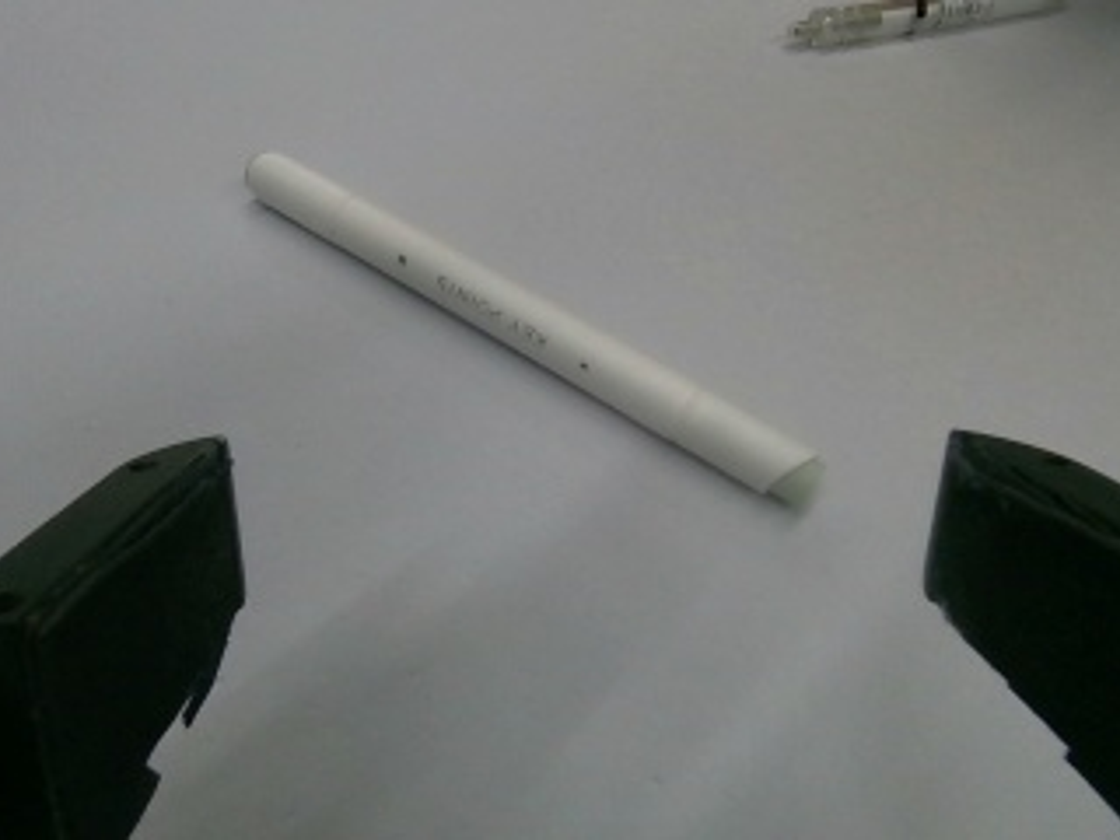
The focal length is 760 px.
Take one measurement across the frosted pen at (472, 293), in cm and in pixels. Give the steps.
Actual size ≈ 14.4 cm
Endpoints: (251, 168), (814, 487)
Apparent size = √((814 − 251)² + (487 − 168)²) = 647 px
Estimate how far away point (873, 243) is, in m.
0.21
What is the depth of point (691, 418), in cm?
15.2
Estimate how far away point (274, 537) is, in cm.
13.7
